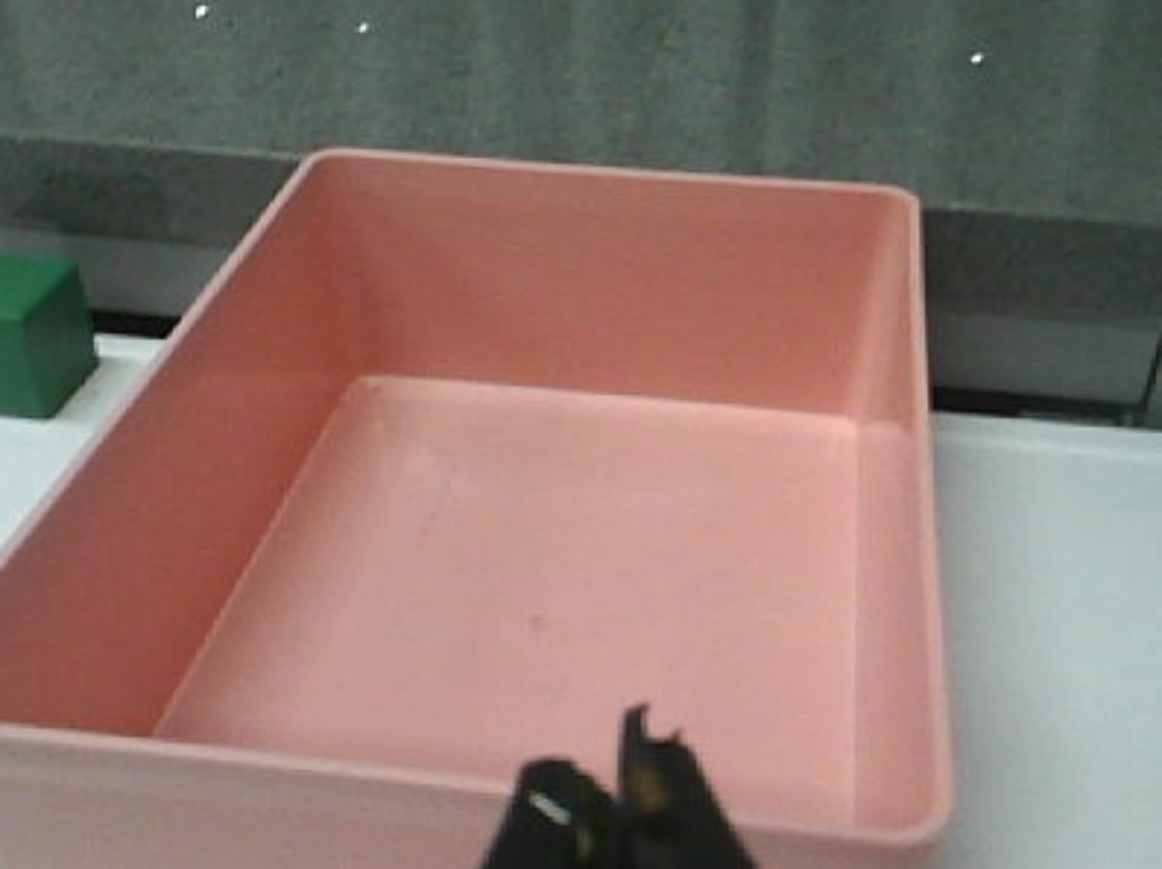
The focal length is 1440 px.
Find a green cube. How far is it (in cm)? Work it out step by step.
Pixel: (4, 329)
Endpoints: (4, 256), (4, 414)
Size in the image = 414 - 256 = 158 px
Real size ≈ 6.6 cm
Distance from the camera = focal length * real size / size in the image = 1440 * 6.6 / 158 = 60.2 cm
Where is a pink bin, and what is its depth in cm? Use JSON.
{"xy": [513, 452], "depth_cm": 57.9}
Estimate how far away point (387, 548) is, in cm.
52.8
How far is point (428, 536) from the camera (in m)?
0.533
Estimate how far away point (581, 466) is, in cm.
57.0
